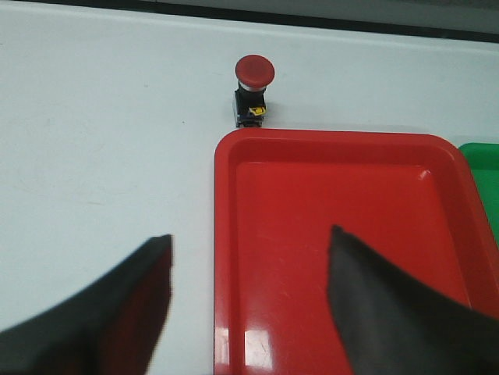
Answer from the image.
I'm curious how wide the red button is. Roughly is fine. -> 4 centimetres
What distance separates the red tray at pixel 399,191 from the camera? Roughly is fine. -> 41 centimetres
